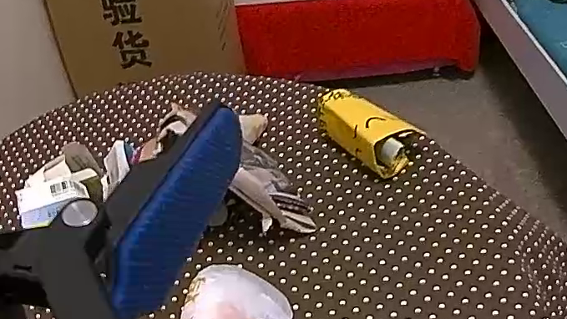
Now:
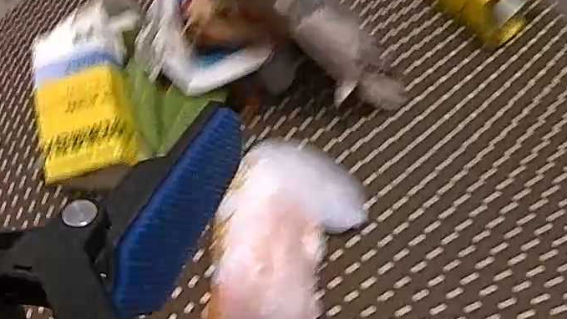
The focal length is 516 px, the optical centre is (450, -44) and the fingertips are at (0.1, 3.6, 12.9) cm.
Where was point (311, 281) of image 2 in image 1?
out of view
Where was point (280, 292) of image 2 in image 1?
out of view
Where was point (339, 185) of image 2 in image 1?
[271, 294]
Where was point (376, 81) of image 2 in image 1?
[293, 212]
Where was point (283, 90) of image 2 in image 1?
[220, 225]
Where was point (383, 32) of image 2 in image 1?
[296, 173]
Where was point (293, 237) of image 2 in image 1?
out of view
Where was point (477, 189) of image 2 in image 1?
[379, 291]
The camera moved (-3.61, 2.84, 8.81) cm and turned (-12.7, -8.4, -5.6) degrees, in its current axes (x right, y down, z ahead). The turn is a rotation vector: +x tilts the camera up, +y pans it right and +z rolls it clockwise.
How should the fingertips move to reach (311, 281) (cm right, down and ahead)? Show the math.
In image 1: out of view, so can't triangulate
Depth by eye ≈ 19.6 cm
Right of the camera ≈ -6.4 cm
Down from the camera ≈ 14.9 cm
Offset = (right, down, depth) - fingertips = (-6.4, 14.9, 19.6) - (0.1, 3.6, 12.9) = (-6.5, 11.3, 6.7) cm
Would the fingertips close on that exact spot? no
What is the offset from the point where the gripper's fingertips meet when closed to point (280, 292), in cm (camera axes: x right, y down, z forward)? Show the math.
In image 1: out of view, so can't triangulate
Depth by eye ≈ 17.6 cm
Right of the camera ≈ -7.2 cm
Down from the camera ≈ 14.3 cm
Offset = (right, down, depth) - fingertips = (-7.2, 14.3, 17.6) - (0.1, 3.6, 12.9) = (-7.3, 10.7, 4.7) cm
Would the fingertips close on that exact spot? no
